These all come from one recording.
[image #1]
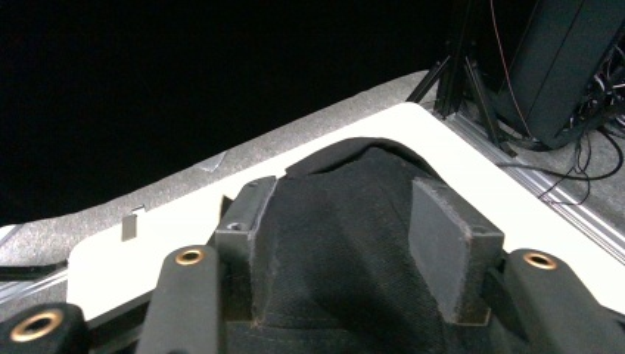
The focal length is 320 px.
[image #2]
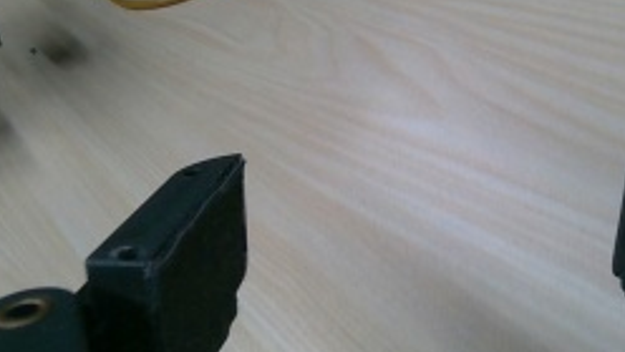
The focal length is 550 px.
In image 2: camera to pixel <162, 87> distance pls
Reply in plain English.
From where the picture was taken, pixel <162, 87> is about 30.0 cm away.

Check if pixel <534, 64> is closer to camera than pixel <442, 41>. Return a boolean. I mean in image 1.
true

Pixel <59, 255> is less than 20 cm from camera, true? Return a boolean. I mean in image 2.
false

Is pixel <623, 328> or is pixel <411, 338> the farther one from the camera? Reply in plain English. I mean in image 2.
Between pixel <623, 328> and pixel <411, 338>, the more distant from the lens is pixel <411, 338>.

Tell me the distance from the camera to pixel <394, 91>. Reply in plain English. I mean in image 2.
The depth of pixel <394, 91> is 22.5 cm.

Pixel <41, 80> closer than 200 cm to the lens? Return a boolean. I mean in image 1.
true

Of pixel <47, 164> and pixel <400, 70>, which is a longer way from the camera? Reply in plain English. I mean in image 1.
Comparing how far pixel <47, 164> and pixel <400, 70> are from the camera, the farther is pixel <400, 70>.

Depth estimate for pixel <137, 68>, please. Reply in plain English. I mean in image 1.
The image puts pixel <137, 68> at a depth of 91.6 cm.

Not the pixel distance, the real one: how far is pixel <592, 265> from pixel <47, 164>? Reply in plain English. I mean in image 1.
A string stretched from pixel <592, 265> to pixel <47, 164> would measure 131.2 cm.

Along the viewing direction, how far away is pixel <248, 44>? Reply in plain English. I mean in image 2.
The depth of pixel <248, 44> is 29.0 cm.

